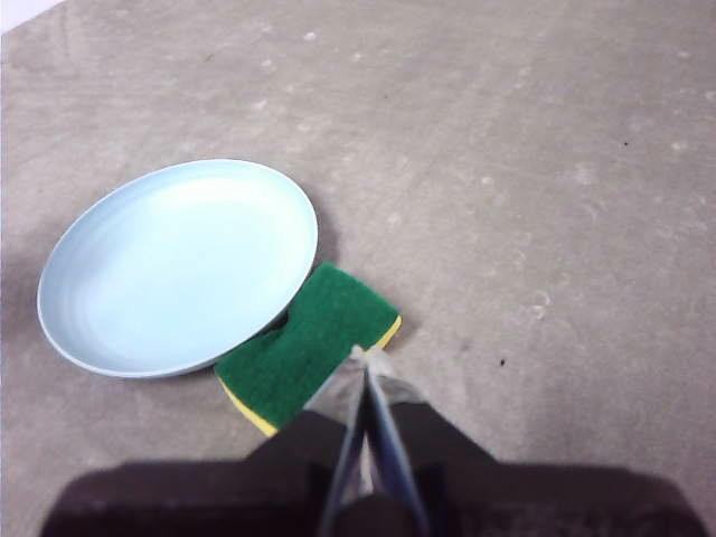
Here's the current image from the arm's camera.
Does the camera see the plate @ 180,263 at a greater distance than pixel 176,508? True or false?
True
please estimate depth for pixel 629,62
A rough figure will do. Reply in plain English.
Somewhere near 50 cm.
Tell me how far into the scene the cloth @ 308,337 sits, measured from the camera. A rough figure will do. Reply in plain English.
Roughly 30 cm from the viewpoint.
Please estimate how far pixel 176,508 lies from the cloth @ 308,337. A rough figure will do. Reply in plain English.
Approximately 25 cm.
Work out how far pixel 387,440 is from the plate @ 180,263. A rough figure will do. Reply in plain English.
Approximately 33 cm.
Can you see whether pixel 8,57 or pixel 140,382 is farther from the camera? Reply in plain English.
That would be pixel 8,57.
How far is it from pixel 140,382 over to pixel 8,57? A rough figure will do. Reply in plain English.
~57 cm
